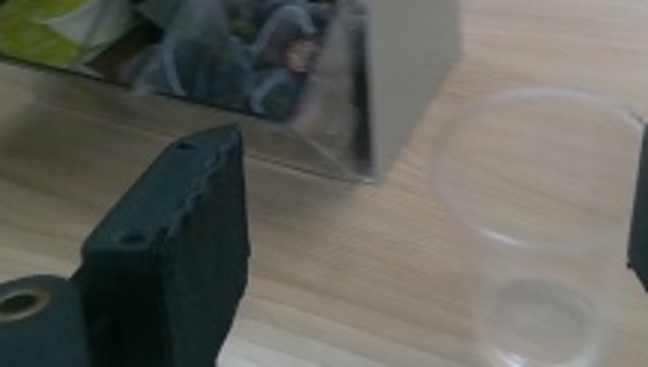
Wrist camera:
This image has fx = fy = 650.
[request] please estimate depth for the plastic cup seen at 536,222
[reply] ~274 mm.
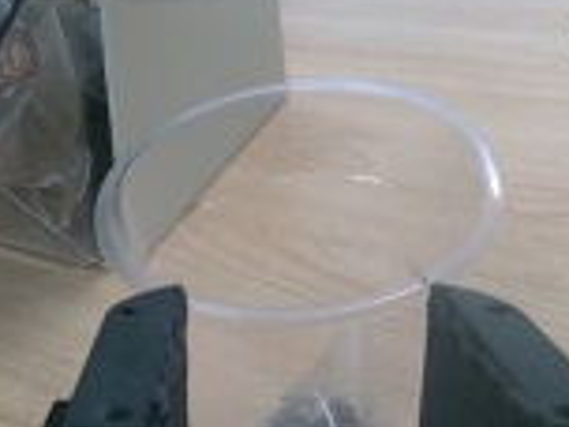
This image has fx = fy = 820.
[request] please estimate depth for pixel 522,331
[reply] ~91 mm.
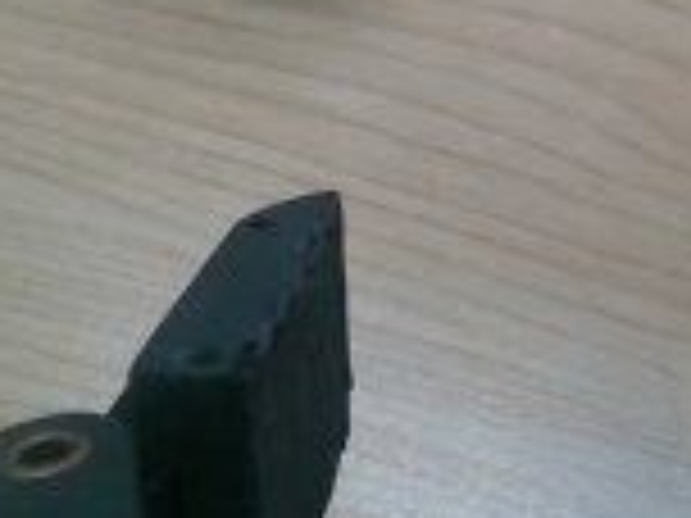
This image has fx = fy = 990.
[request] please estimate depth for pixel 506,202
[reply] ~161 mm.
